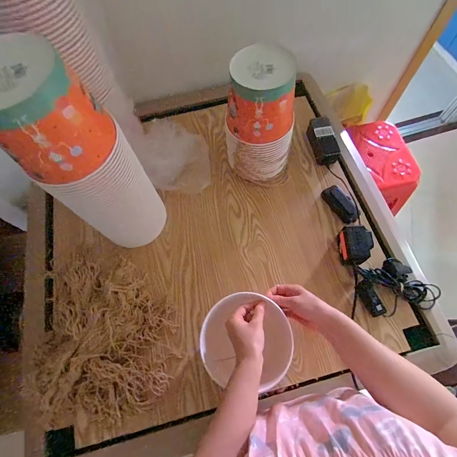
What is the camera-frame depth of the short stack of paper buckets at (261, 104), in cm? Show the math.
Edge pixels: (263, 43), (256, 182)
Physical size across the view ~ 32.6 cm
Apparent size = sqrt((263 - 256)**2 + (182 - 43)**2) = 139 px
Focal length ~ 270 px
Depth = focal length * physical size / apparent size = 270 * 32.6 / 139 = 63.3 cm
